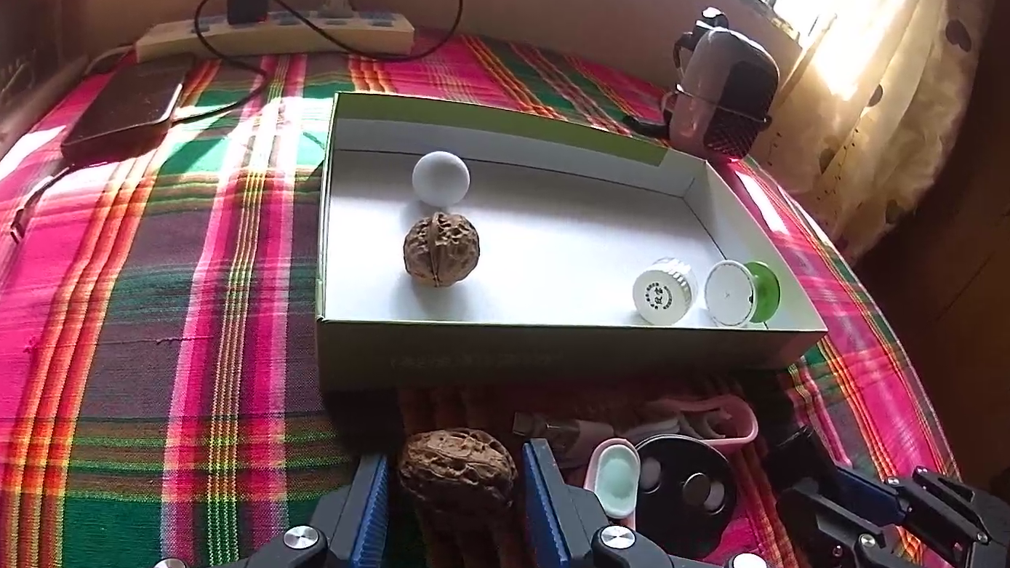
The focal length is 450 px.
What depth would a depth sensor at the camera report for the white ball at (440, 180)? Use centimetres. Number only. 19.1
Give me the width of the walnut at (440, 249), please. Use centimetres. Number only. 2.7
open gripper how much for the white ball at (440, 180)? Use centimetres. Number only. 2.6
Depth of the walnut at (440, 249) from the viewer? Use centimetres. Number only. 15.5
